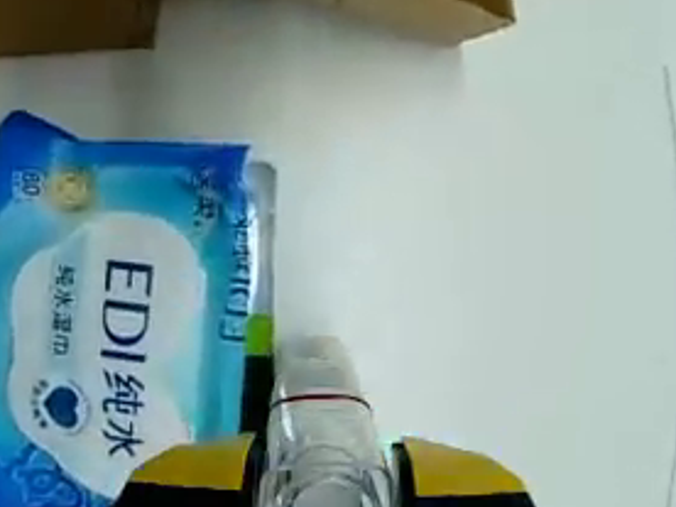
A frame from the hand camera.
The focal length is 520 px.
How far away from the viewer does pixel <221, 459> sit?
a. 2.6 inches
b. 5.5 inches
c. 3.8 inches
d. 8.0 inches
c. 3.8 inches
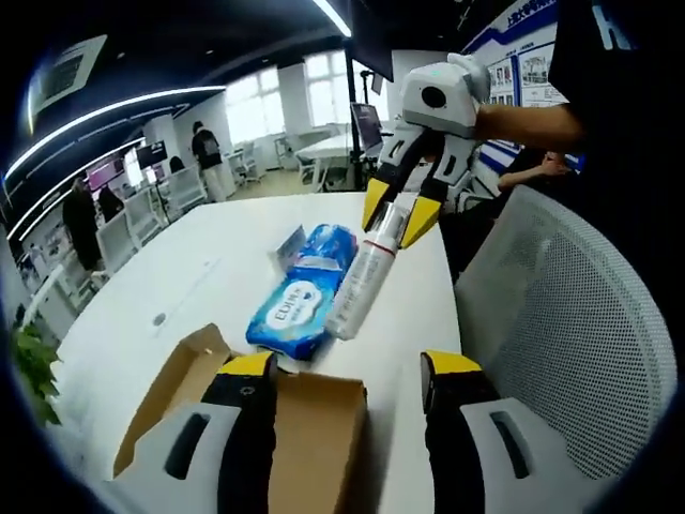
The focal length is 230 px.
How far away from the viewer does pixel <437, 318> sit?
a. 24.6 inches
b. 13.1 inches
b. 13.1 inches
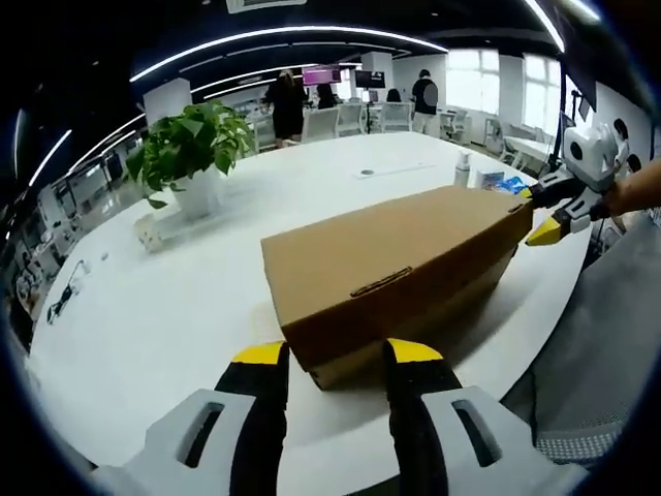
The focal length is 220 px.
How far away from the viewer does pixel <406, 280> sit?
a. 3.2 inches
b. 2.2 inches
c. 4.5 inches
c. 4.5 inches
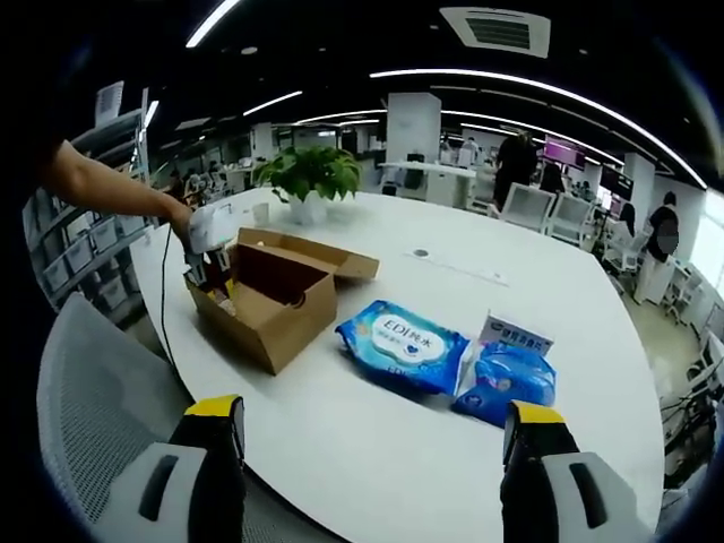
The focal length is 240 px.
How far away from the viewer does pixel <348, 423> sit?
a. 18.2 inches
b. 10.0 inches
b. 10.0 inches
